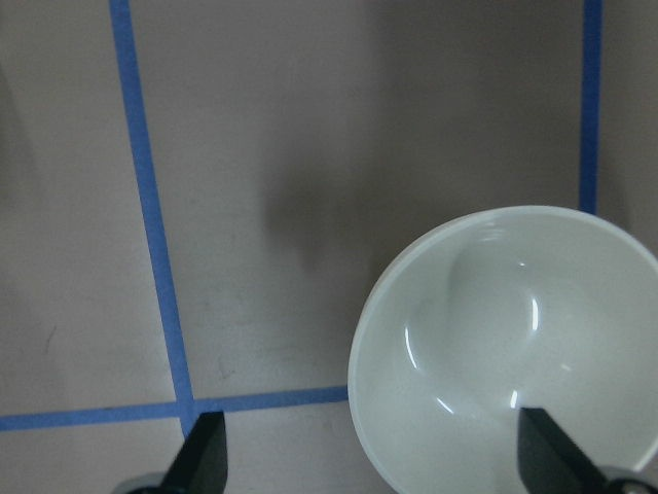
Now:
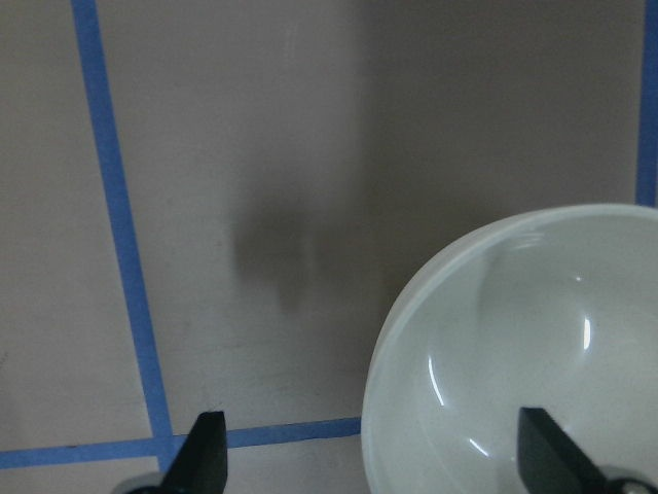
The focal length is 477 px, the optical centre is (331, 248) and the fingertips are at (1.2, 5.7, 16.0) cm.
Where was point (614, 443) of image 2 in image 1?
[562, 405]
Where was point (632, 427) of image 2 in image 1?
[577, 394]
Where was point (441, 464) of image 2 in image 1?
[417, 423]
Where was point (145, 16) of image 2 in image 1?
[175, 49]
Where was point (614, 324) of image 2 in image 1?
[560, 308]
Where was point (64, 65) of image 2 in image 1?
[107, 89]
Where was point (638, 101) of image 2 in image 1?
[582, 120]
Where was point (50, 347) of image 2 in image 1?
[91, 323]
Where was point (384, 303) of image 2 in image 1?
[368, 286]
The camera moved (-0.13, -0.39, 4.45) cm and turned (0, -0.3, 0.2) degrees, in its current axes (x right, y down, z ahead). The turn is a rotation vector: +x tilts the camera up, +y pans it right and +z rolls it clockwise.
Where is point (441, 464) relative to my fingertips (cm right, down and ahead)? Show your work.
Same point in image 1: (417, 423)
Lens distortion: small
With the camera's turn undone = (417, 423) rotated by (0, 0.3, -0.2) degrees = (420, 423)
Disparity in y = 423 − 464 = -41 px
Pixels from centre = 423 − 248 = 175 px
Depth = (focal length × move down − pixels from centre × move ahead) / disparity = (477 × (-0.39) − 175 × 4.45) / (-41) = (-186.03 − 778.75) / (-41) = -964.78 / (-41) = 23.5 cm
Right of the camera = (x − centre x) × depth / focal length = (441 − 331) × 23.5 / 477 = 5.4 cm
Down from the camera = (y − centre y) × depth / focal length = (464 − 248) × 23.5 / 477 = 10.6 cm
Offset = (right, down, depth) − fingertips = (5.4, 10.6, 23.5) − (1.2, 5.7, 16.0) = (4.2, 4.9, 7.5) cm
Between the fingers? no
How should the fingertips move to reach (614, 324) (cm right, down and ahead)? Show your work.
Same point in image 1: (560, 308)
Lens distortion: small
With the camera's turn undone = (560, 308) rotated by (0, 0.3, -0.2) degrees = (563, 307)
Disparity in x = 563 − 614 = -51 px
Pixels from centre = 563 − 331 = 232 px
Depth = (focal length × move right − pixels from centre × move ahead) / disparity = (477 × (-0.13) − 232 × 4.45) / (-51) = (-62.01 − 1032.4) / (-51) = -1094.41 / (-51) = 21.5 cm
Right of the camera = (x − centre x) × depth / focal length = (614 − 331) × 21.5 / 477 = 12.8 cm
Down from the camera = (y − centre y) × depth / focal length = (324 − 248) × 21.5 / 477 = 3.4 cm
Offset = (right, down, depth) − fingertips = (12.8, 3.4, 21.5) − (1.2, 5.7, 16.0) = (11.6, -2.3, 5.5) cm
Between the fingers? no
